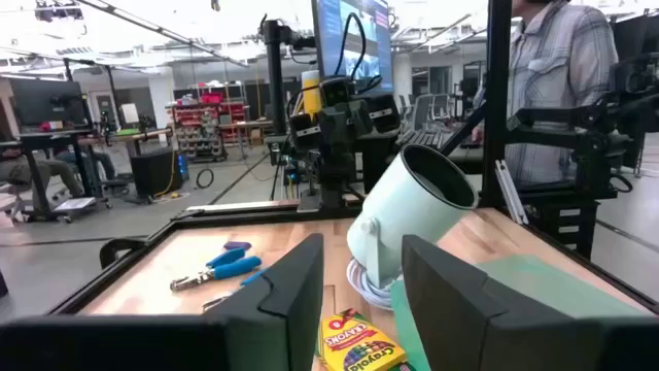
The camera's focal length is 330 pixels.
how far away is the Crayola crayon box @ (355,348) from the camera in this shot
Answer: 0.336 m.
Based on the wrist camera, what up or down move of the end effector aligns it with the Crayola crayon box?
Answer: 0.211 m down.
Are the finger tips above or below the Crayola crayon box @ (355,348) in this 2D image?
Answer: Above.
